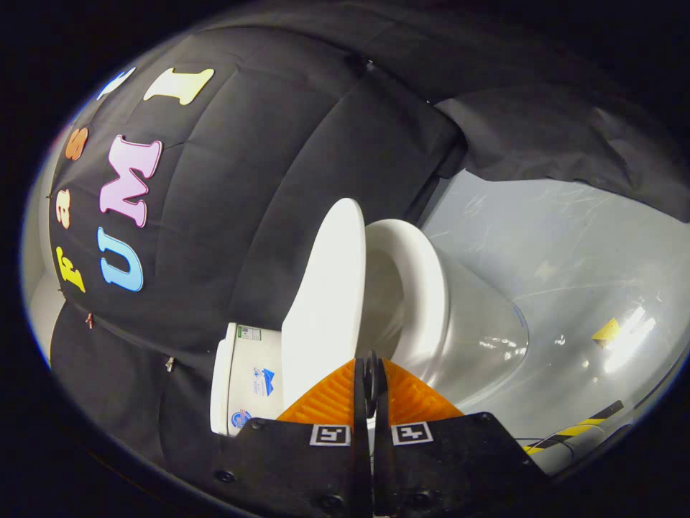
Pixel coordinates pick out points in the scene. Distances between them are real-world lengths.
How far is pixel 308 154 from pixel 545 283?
0.851 metres

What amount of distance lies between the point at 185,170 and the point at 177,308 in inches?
29.38

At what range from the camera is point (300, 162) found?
28.41 inches

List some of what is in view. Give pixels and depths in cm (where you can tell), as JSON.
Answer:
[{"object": "white tank", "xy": [247, 378], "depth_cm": 44.5}, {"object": "raised white plastic toilet lid", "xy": [325, 287]}]

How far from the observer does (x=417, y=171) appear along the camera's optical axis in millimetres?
860

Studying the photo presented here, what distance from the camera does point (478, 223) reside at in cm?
71.6

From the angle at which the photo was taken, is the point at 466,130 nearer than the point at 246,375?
No

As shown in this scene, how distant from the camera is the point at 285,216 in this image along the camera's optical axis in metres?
0.828

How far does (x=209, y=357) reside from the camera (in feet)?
3.709

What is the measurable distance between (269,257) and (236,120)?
0.620m

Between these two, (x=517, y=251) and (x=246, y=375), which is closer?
(x=246, y=375)

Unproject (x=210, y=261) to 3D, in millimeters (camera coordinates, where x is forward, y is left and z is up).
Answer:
(843, 562, -10)

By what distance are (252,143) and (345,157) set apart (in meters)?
0.335

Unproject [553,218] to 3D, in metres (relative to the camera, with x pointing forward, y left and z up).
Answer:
(0.445, -0.589, 0.139)

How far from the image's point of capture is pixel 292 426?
0.212 ft

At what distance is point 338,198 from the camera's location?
84.2cm

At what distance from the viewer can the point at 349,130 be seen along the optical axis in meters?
0.696

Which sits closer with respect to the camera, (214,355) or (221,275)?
(221,275)
